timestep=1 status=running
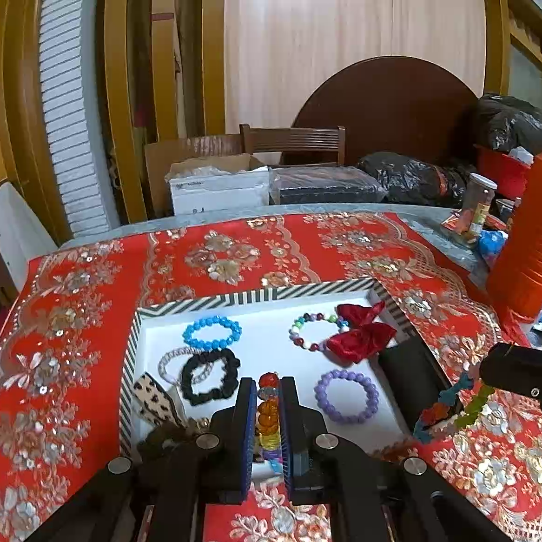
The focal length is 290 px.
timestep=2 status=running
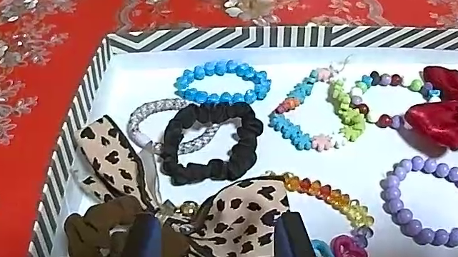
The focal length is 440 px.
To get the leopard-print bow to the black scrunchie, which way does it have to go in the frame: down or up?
Up.
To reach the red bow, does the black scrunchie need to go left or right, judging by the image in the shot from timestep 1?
Right.
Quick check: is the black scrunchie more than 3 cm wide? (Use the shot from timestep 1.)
Yes.
